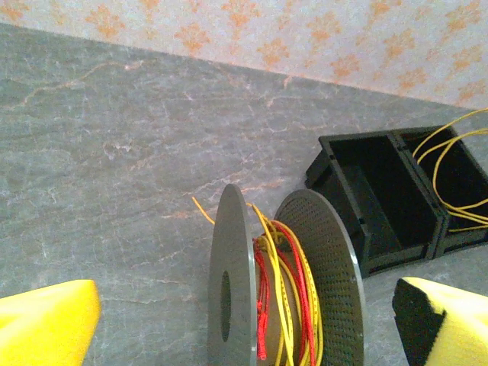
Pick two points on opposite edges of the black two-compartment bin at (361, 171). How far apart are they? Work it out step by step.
True size: about 19.1 cm
Edge pixels: (335, 136), (412, 260)
Apparent size = sqrt((412 - 335)^2 + (260 - 136)^2) = 146 px
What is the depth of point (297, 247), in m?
0.215
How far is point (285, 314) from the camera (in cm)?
19.6
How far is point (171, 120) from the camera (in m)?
0.457
